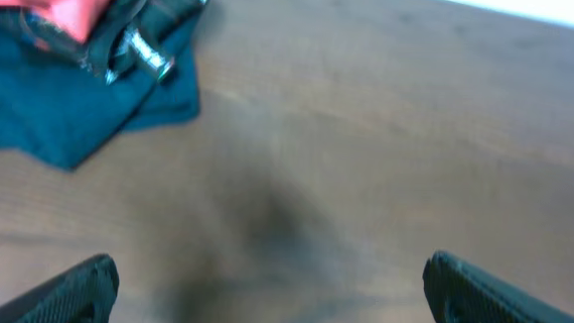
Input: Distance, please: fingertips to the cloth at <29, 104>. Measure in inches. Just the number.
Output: 10.0
